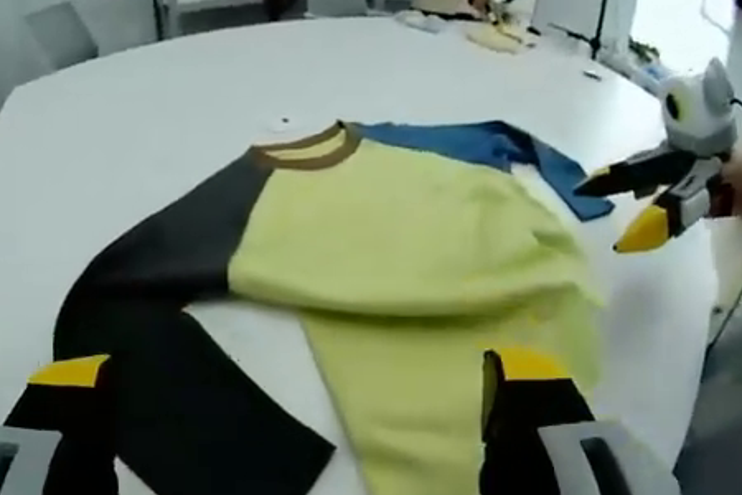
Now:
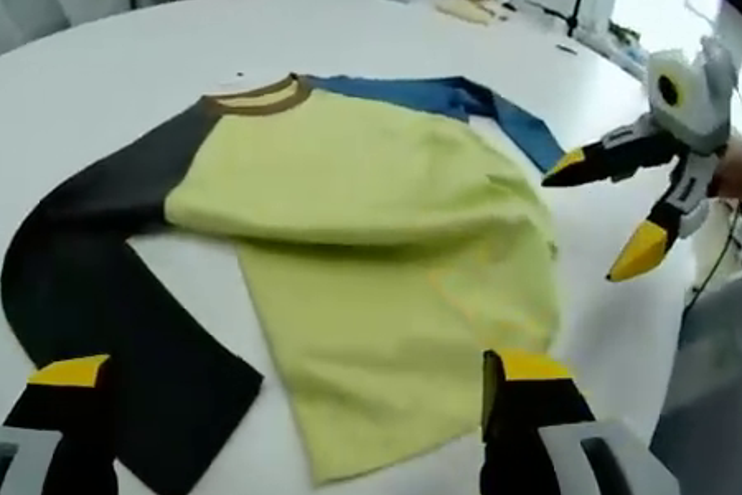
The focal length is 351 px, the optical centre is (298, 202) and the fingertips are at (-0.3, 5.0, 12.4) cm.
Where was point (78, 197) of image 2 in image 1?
[133, 259]
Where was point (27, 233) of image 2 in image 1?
[79, 294]
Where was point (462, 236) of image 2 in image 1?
[512, 305]
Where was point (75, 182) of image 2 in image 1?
[128, 241]
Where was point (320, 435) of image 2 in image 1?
out of view
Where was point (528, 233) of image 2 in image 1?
[572, 293]
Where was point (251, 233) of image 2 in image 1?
[312, 304]
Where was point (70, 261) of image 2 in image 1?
[129, 330]
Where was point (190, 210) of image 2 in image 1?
[251, 278]
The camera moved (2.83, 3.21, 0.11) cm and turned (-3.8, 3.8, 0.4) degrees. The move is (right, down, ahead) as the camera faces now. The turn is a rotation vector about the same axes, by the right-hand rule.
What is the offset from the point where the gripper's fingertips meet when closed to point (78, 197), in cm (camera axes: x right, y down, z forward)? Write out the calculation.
In image 1: (133, 259)
Lens distortion: too large to triangulate
Estimated depth ≈ 23.4 cm
Right of the camera ≈ -17.1 cm
Down from the camera ≈ -0.4 cm
Offset = (right, down, depth) − fingertips = (-17.1, -0.4, 23.4) − (-0.3, 5.0, 12.4) = (-16.8, -5.4, 11.0) cm
If I closed now, would that point be between the fingertips? no
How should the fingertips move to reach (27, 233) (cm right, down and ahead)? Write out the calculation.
In image 1: (79, 294)
Lens distortion: too large to triangulate
Estimated depth ≈ 19.9 cm
Right of the camera ≈ -19.8 cm
Down from the camera ≈ 2.3 cm
Offset = (right, down, depth) − fingertips = (-19.8, 2.3, 19.9) − (-0.3, 5.0, 12.4) = (-19.5, -2.7, 7.5) cm
If I closed now, would that point be between the fingertips? no
